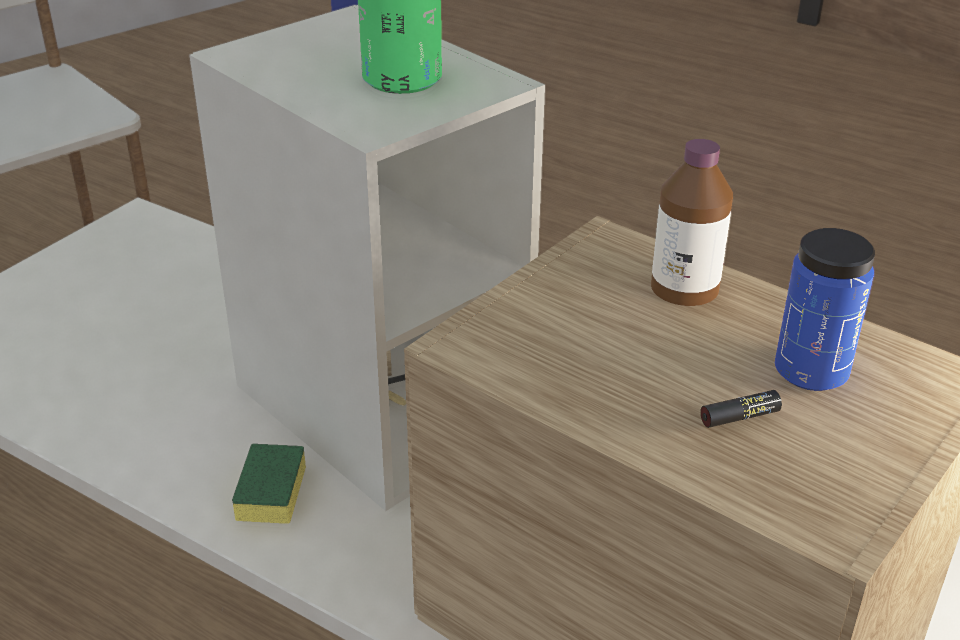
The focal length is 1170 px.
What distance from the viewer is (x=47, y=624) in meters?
1.994

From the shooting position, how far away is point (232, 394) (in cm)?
153.1

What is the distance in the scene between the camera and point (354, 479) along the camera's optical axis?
138.7cm

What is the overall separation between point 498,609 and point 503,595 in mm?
24

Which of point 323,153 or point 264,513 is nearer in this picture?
point 323,153

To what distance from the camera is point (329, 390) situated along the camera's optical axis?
134.5 cm

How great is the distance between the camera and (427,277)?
4.365ft

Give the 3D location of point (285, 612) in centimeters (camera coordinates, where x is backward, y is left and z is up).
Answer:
(-201.9, 33.4, -50.3)

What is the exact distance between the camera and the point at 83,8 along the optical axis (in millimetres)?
4046

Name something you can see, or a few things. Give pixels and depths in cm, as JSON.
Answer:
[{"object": "battery", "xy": [740, 408], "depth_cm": 94.6}, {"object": "bottle", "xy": [692, 228], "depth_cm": 104.5}]

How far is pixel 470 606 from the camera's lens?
3.775ft

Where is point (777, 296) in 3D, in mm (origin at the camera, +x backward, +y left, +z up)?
(-1107, -280, 22)

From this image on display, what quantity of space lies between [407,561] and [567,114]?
8.344 feet

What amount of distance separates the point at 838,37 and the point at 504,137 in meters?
3.250

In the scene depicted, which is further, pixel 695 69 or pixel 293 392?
pixel 695 69

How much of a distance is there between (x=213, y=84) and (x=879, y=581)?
2.748 ft

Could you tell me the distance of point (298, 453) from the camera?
1387 millimetres
